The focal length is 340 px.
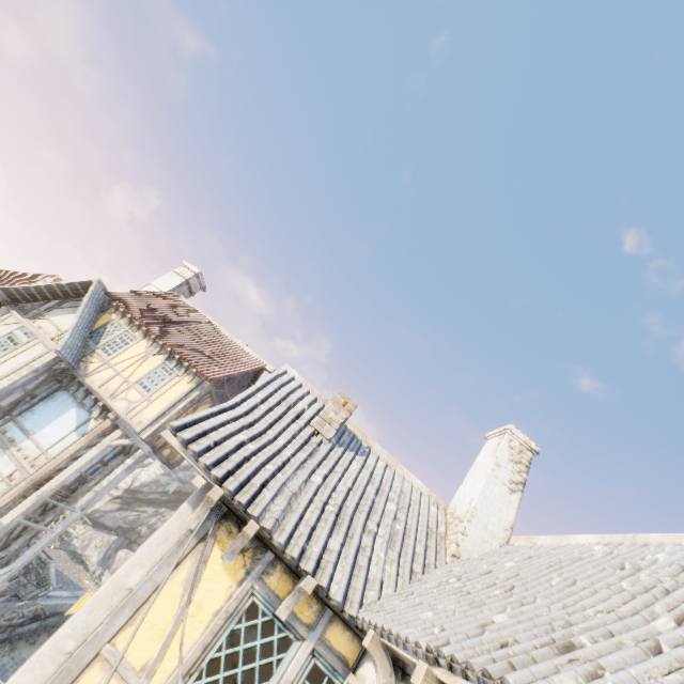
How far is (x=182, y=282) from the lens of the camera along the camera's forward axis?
1895 cm

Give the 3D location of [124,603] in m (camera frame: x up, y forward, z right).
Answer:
(-3.14, 4.11, -2.61)

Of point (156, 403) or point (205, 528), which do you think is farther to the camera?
point (156, 403)

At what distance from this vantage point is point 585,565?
4.19 metres

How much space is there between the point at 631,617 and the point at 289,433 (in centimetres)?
504

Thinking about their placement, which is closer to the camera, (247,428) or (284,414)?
(247,428)

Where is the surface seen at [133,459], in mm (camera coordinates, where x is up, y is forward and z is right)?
(-14650, 42812, -26156)

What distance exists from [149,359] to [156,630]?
11749 millimetres

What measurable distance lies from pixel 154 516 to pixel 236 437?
45.1 metres

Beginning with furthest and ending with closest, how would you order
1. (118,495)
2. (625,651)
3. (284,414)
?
(118,495)
(284,414)
(625,651)

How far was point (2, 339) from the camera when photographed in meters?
13.3

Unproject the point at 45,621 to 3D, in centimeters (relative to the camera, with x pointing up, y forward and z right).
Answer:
(-1314, 1608, -1394)

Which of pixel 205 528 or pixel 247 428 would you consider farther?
pixel 247 428

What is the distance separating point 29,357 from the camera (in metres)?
12.8

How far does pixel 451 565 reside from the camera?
604 cm

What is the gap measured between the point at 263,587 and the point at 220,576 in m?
0.58

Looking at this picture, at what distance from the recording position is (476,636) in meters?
2.96

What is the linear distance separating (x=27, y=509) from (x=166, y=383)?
17.9 ft

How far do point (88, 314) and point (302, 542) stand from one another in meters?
14.3

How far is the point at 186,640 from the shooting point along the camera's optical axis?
4129 mm

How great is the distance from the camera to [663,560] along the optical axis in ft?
12.1

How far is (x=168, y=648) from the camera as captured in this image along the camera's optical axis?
404 centimetres

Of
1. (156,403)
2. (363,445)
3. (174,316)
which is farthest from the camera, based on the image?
(174,316)
